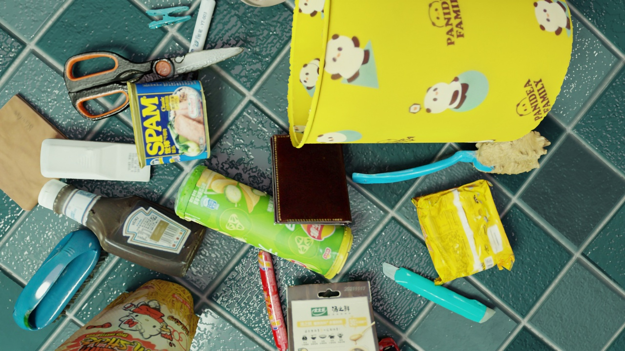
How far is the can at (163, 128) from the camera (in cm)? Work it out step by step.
Edge pixels: (165, 81), (176, 161)
Actual size parallel to the image plane: about 9.9 cm
Size in the image = sqrt((176 - 165)^2 + (161 - 81)^2) = 81 px
Focal length: about 450 px
Distance from the camera = focal length * actual size / size in the image = 450 * 9.9 / 81 = 55.0 cm
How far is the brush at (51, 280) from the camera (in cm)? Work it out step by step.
Edge pixels: (93, 232), (21, 328)
Actual size parallel to the image plane: about 14.7 cm
Size in the image = sqrt((93 - 21)^2 + (328 - 232)^2) = 120 px
Distance from the camera = focal length * actual size / size in the image = 450 * 14.7 / 120 = 55.1 cm
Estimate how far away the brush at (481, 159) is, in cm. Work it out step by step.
Edge pixels: (353, 181), (548, 142)
Actual size parallel to the image plane: about 26.2 cm
Size in the image = sqrt((548 - 353)^2 + (181 - 142)^2) = 199 px
Distance from the camera = focal length * actual size / size in the image = 450 * 26.2 / 199 = 59.2 cm
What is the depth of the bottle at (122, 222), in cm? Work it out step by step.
Edge pixels: (41, 189), (196, 252)
Actual size parallel to the image plane: about 20.7 cm
Size in the image = sqrt((196 - 41)^2 + (252 - 189)^2) = 167 px
Distance from the camera = focal length * actual size / size in the image = 450 * 20.7 / 167 = 55.8 cm
